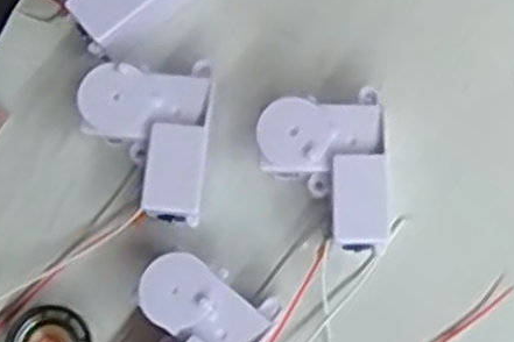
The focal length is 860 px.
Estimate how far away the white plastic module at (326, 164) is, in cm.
27.6
